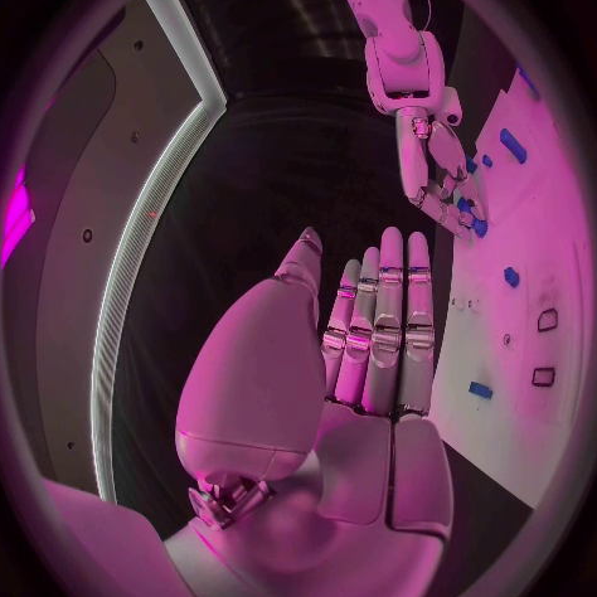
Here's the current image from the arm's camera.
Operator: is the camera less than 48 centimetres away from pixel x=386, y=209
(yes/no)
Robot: no
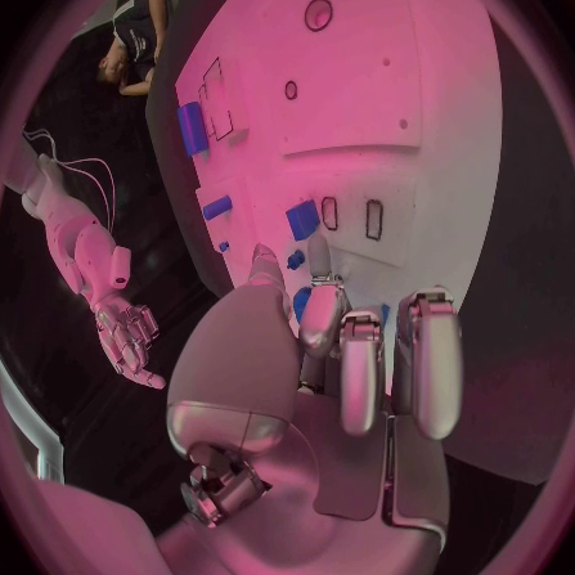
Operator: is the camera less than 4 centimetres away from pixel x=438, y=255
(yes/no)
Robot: no
